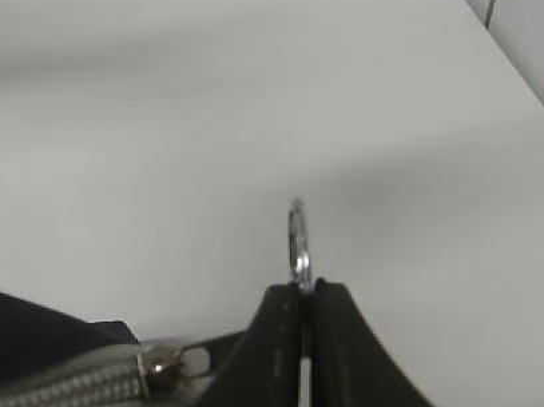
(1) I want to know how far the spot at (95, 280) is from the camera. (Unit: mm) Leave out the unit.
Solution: 319
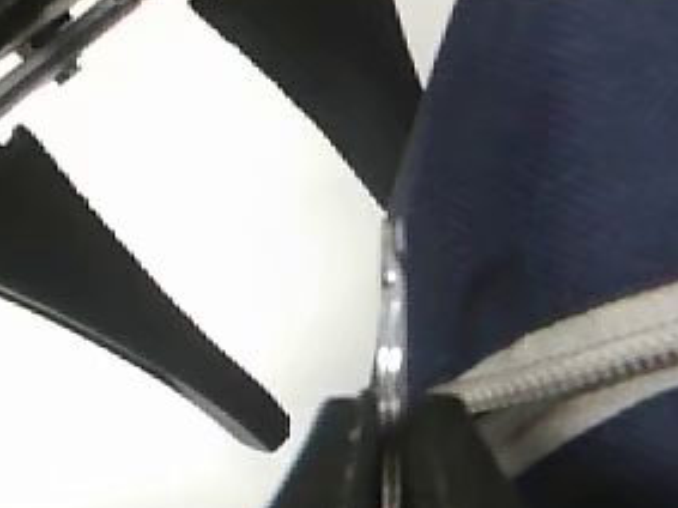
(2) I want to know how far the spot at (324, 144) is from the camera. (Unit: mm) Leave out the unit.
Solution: 392
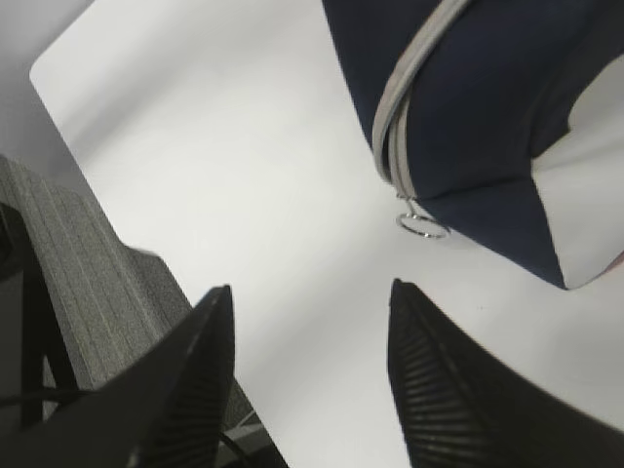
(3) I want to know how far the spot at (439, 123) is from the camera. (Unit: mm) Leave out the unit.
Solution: 186
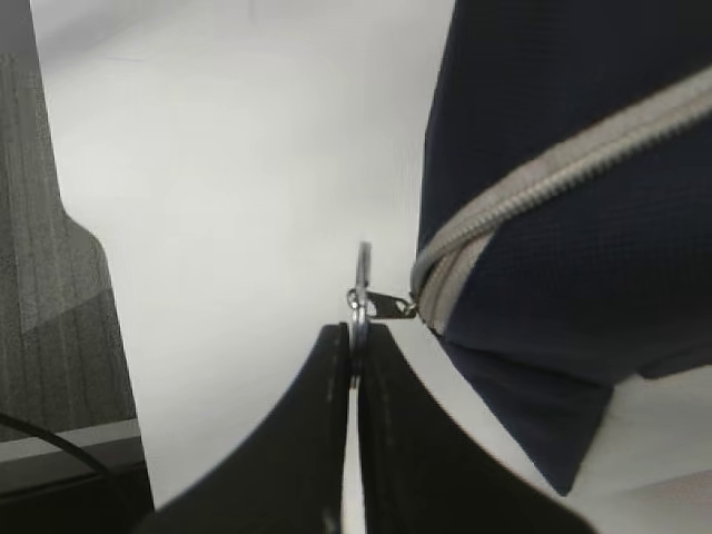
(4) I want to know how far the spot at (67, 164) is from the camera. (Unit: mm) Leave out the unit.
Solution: 419
